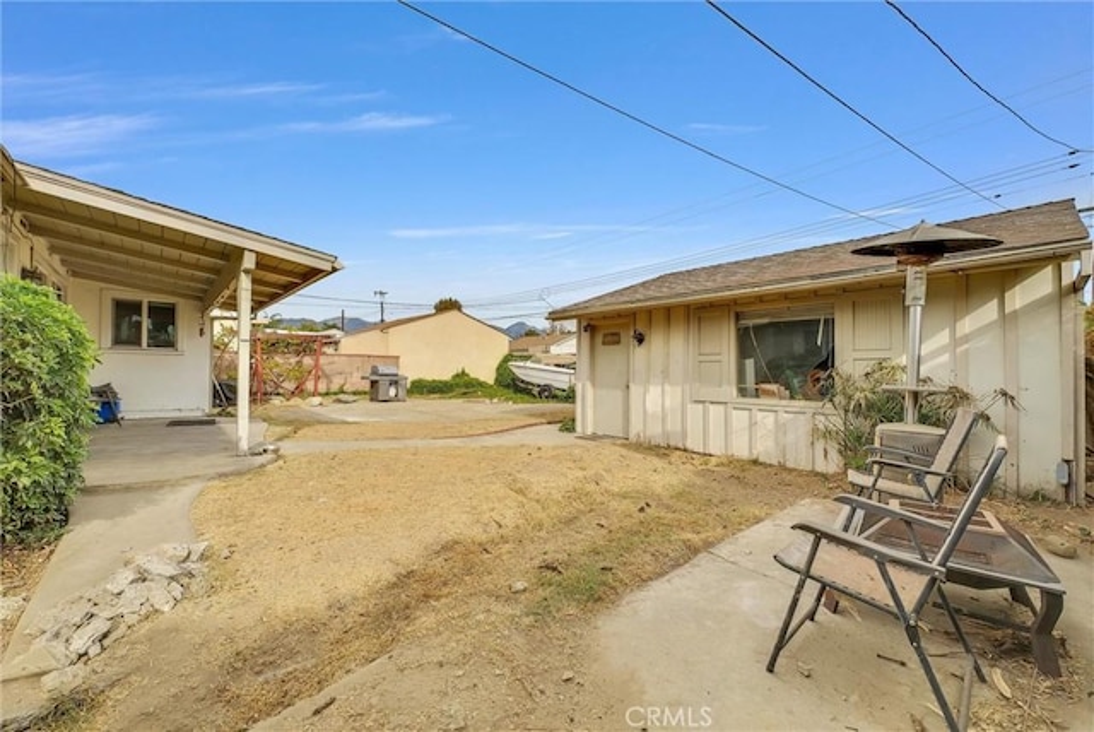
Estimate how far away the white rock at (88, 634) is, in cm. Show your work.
Opposite edges: (102, 616), (75, 656)
True size ≈ 22.1 cm
Size in pixels = √((102 - 75)² + (656 - 616)²) = 48 px
Focal length ≈ 500 px
Depth = focal length × true size / size in pixels = 500 × 22.1 / 48 = 230.2 cm
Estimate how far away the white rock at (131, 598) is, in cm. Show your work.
Opposite edges: (133, 583), (133, 613)
True size ≈ 15.6 cm
Size in pixels = 613 - 583 = 30 px
Depth = focal length × true size / size in pixels = 500 × 15.6 / 30 = 260.0 cm
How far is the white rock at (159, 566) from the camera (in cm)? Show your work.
Opposite edges: (135, 561), (182, 573)
True size ≈ 28.4 cm
Size in pixels = √((182 - 135)² + (573 - 561)²) = 49 px
Depth = focal length × true size / size in pixels = 500 × 28.4 / 49 = 289.8 cm
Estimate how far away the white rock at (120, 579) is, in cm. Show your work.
Opposite edges: (106, 592), (136, 569)
True size ≈ 20.9 cm
Size in pixels = √((136 - 106)² + (592 - 569)²) = 38 px
Depth = focal length × true size / size in pixels = 500 × 20.9 / 38 = 275.0 cm
